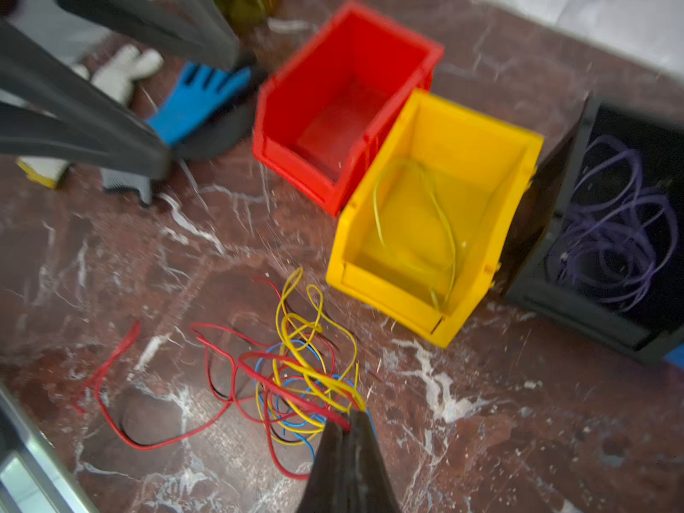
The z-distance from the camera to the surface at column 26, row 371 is 11.7 inches.
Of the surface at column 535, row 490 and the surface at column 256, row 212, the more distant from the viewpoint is the surface at column 256, row 212.
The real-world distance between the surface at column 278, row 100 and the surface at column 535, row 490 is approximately 15.8 inches.
